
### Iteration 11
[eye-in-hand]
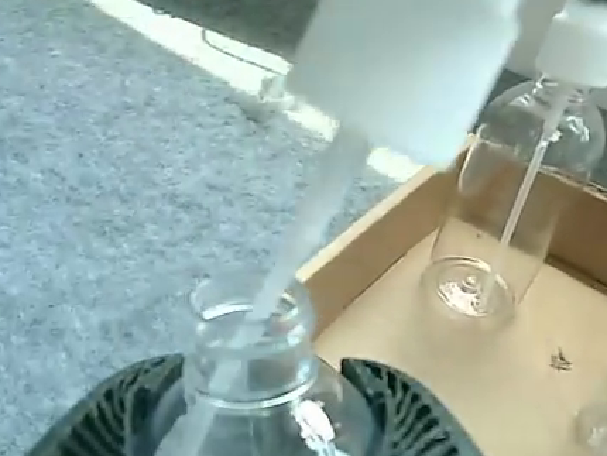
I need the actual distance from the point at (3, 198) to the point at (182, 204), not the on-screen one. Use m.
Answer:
0.079 m
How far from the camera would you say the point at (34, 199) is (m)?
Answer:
0.287 m

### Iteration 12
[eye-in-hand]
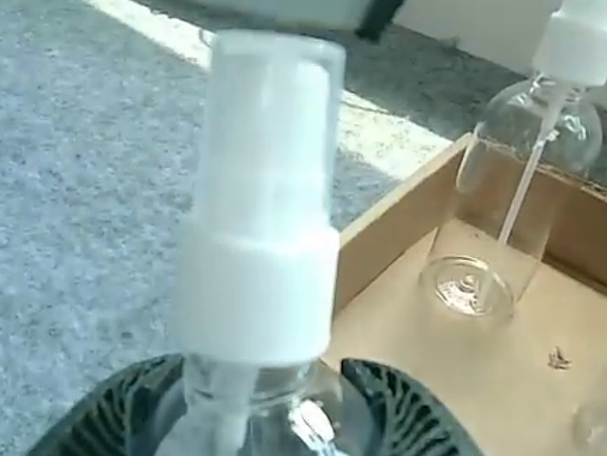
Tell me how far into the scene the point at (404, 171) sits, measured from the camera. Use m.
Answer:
0.336 m
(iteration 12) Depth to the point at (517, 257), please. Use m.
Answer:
0.237 m
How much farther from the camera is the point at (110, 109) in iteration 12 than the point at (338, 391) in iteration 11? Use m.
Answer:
0.245 m
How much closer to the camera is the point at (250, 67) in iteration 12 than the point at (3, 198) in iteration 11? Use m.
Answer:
0.210 m
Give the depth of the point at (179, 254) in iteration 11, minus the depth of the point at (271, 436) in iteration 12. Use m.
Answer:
0.178 m
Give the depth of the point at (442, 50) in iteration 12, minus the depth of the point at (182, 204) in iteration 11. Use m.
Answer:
0.154 m
